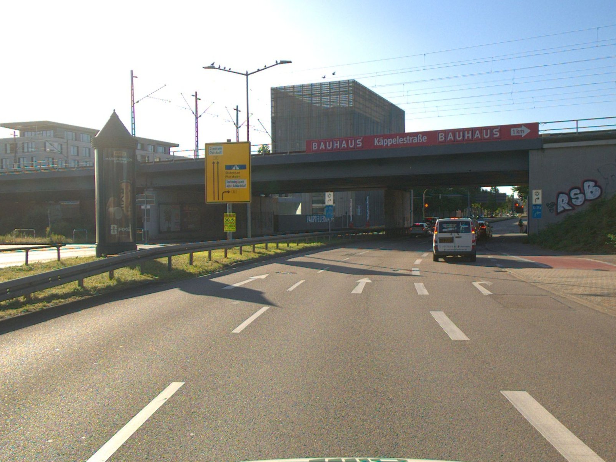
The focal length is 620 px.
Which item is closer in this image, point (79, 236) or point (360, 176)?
point (360, 176)

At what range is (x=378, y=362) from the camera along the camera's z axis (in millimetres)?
7399

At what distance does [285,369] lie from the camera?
22.8ft

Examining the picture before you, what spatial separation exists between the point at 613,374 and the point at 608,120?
121 feet

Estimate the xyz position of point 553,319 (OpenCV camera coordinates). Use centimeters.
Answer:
(443, 152, 1108)

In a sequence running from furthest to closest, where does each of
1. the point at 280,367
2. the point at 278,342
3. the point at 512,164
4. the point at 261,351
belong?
the point at 512,164 > the point at 278,342 > the point at 261,351 > the point at 280,367

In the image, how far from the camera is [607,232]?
3276 cm

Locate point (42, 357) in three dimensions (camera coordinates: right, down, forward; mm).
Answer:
(-3166, 1434, 7529)

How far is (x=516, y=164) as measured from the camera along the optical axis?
44061 millimetres

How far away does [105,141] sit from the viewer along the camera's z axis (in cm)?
2353

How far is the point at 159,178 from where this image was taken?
60.6 metres

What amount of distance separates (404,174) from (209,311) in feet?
125

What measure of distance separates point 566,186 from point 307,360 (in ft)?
123

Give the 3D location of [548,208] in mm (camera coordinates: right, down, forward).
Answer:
(16119, -1421, 41275)

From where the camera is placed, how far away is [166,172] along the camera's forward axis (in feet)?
188

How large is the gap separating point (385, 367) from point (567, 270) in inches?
712

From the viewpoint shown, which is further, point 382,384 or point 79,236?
point 79,236

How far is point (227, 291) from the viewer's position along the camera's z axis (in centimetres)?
1545

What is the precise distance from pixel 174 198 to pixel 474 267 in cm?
4298

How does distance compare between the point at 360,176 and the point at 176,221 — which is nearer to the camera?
the point at 360,176

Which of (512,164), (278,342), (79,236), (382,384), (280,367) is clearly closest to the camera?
(382,384)

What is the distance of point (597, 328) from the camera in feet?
33.5

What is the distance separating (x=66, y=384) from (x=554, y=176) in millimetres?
39175
